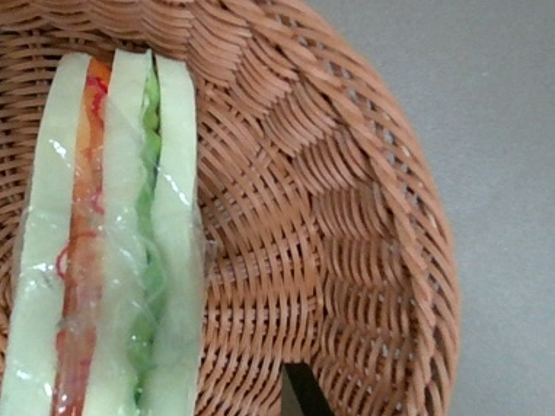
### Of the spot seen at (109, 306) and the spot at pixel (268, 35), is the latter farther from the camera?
yes

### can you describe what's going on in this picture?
a sandwich in clear plastic wrap sits on the left side of a round brown wicker basket, with orange-red and green fillings showing between pale bread. the basket is on a plain grey surface. a small dark shape, maybe a gripper tip, pokes in at the bottom edge.

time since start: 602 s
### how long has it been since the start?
602 s

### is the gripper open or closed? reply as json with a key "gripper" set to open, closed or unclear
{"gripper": "unclear"}

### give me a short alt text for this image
a plastic-wrapped sandwich in a woven wicker basket on a grey surface.

